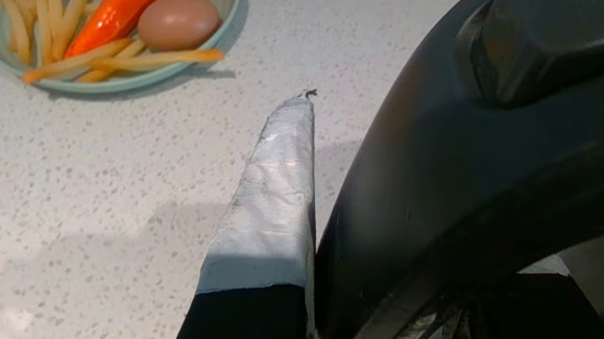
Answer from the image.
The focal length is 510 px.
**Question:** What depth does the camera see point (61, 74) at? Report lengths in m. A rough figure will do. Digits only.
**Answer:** 0.35

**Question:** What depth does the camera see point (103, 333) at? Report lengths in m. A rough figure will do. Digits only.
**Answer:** 0.29

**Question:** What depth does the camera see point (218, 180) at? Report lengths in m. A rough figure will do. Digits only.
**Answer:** 0.34

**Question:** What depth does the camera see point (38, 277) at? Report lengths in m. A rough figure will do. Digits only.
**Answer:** 0.31

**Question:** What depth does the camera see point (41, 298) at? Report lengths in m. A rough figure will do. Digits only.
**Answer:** 0.30

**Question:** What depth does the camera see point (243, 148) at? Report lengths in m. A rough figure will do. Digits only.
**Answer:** 0.36

